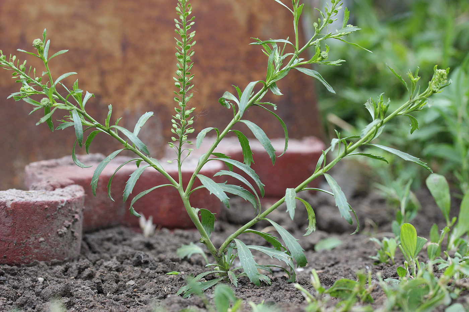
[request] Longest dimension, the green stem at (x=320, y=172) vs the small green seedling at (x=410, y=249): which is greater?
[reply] The green stem.
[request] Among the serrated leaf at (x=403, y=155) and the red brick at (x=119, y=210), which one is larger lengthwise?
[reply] The red brick.
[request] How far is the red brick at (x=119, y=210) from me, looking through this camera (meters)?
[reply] Around 0.643 m.
